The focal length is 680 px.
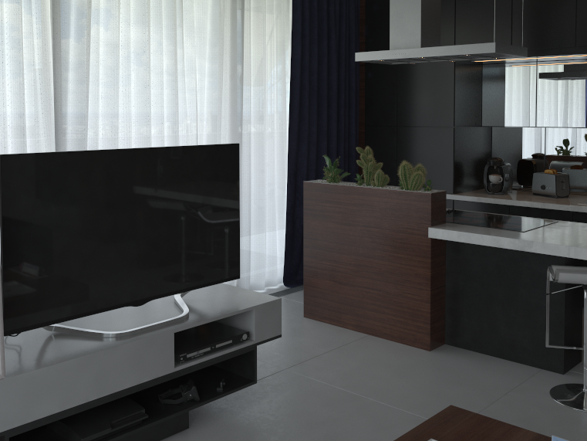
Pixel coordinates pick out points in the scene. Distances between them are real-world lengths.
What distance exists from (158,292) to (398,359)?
5.24 ft

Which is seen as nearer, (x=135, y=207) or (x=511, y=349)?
(x=135, y=207)

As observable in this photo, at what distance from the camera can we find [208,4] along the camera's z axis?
4924 millimetres

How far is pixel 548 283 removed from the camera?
12.2ft

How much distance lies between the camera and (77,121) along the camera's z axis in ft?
13.9

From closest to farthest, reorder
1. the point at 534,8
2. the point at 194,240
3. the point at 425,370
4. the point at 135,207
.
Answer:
the point at 135,207, the point at 194,240, the point at 425,370, the point at 534,8

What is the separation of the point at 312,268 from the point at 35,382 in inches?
97.6

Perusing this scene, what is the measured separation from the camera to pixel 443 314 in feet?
14.2

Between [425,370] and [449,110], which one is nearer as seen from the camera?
[425,370]

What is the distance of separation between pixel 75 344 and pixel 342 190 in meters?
2.19

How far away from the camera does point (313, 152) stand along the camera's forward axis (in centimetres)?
582

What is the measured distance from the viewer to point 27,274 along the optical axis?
2.74m

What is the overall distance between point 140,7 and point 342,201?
1888mm

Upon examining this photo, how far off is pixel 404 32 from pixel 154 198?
221 cm

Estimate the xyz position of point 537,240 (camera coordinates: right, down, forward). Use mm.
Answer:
(1311, 106, 3682)

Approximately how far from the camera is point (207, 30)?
4.96 meters

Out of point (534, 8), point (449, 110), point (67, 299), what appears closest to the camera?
point (67, 299)

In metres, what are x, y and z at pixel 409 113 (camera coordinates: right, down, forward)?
(1.01, -0.93, 5.89)

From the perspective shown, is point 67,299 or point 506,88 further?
point 506,88

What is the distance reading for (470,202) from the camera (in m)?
5.60

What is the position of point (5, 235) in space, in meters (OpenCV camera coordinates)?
(-1.11, 0.06, 2.66)

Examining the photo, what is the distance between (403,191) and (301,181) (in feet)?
5.52

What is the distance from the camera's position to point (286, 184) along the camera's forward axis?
566 centimetres
